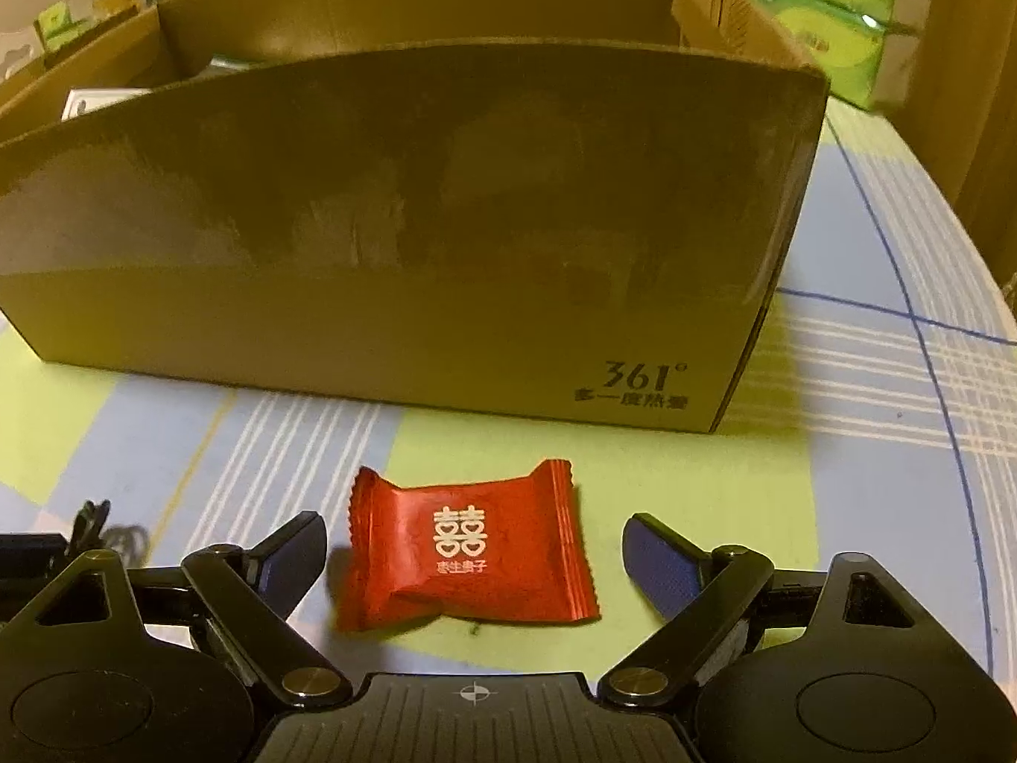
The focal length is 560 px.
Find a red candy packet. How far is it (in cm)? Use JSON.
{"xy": [467, 546], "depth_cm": 14.5}
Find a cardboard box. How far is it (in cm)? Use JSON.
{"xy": [400, 229], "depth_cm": 13.3}
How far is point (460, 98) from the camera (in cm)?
10.2
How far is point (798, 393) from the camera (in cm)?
18.7
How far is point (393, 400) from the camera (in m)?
0.197
